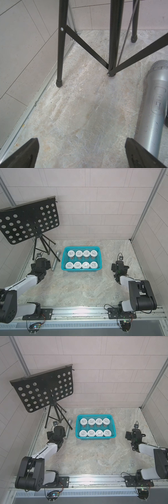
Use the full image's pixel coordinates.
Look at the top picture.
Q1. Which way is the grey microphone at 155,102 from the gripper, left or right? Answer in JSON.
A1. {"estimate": "right"}

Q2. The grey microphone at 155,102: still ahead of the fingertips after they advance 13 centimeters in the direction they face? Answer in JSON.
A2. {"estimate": false}

